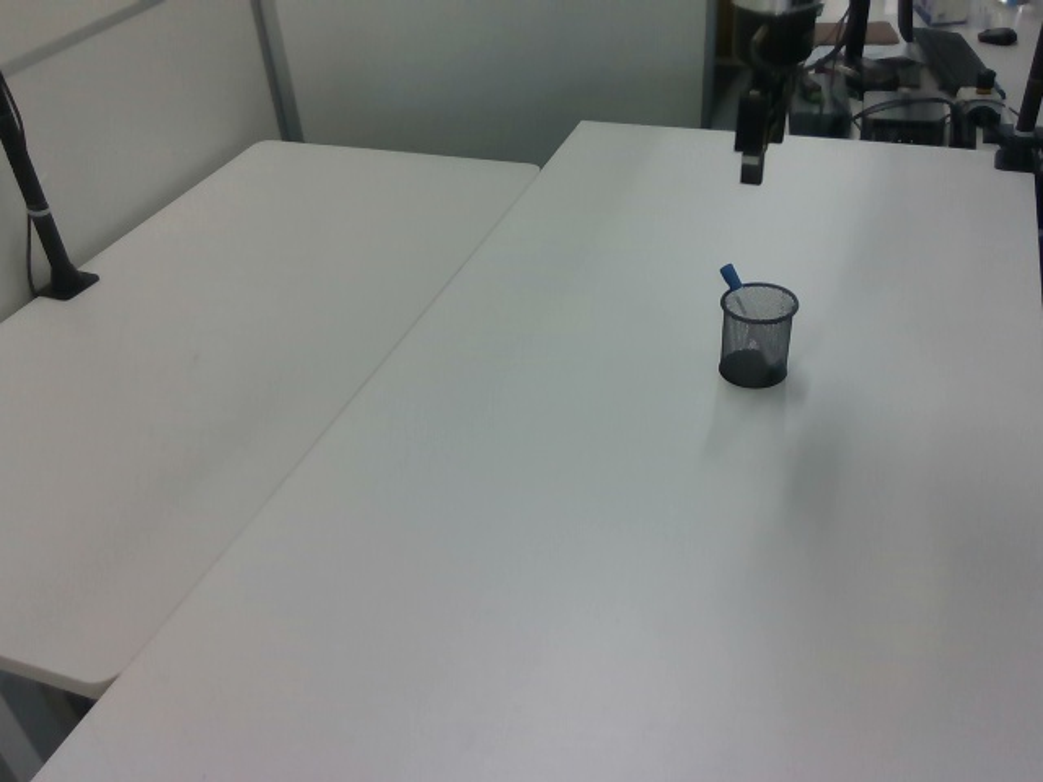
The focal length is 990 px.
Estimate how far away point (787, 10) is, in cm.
90.2
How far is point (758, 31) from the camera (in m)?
0.914
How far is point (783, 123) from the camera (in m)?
1.044
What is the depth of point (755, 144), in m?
0.945
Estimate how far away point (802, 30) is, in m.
0.911
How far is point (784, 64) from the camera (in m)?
0.927
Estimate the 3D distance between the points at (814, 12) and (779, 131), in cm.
15.4
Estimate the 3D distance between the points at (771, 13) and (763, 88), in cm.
6.7
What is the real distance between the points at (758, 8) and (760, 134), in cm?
11.1
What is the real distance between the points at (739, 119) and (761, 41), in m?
0.072
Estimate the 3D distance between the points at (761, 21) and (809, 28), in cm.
4.6
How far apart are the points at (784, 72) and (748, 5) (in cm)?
10.1
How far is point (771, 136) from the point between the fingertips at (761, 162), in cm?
4.5
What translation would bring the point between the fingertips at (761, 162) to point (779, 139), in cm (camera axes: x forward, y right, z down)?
2.3, 2.5, -3.0
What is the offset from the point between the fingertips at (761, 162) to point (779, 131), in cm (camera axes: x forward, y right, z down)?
1.8, 2.3, -3.7
